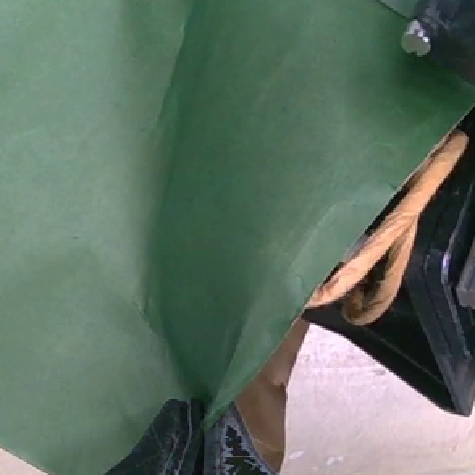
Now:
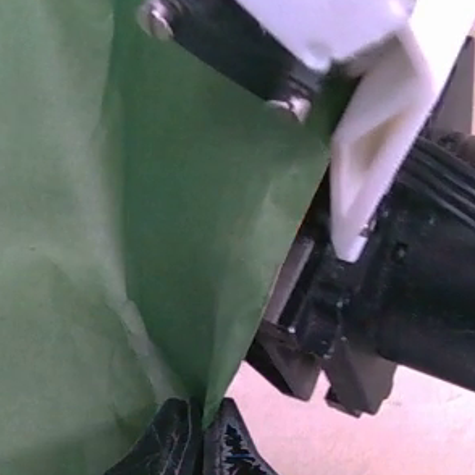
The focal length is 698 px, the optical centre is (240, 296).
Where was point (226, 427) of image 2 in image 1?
on the gripper
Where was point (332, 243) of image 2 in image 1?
moved
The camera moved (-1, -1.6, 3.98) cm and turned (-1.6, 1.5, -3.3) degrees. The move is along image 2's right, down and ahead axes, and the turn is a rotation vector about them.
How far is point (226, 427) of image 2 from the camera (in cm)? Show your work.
Match in image 1: it moves with the camera, so can't triangulate
Depth by eye ≈ 12.1 cm
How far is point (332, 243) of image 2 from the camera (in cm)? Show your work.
Match in image 1: it moved, so can't triangulate
Depth by eye ≈ 13.7 cm
